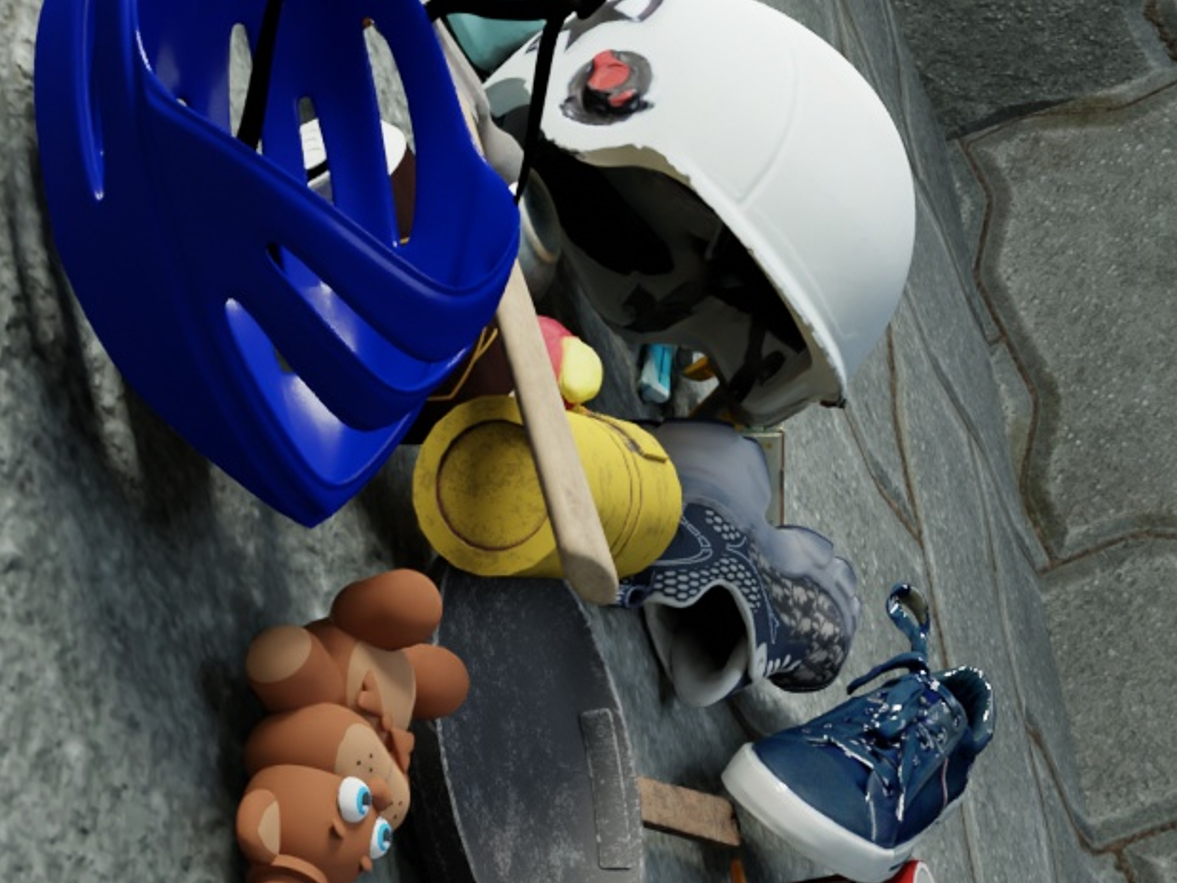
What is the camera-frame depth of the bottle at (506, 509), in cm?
73.4
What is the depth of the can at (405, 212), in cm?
70.0
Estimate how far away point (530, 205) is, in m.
0.828
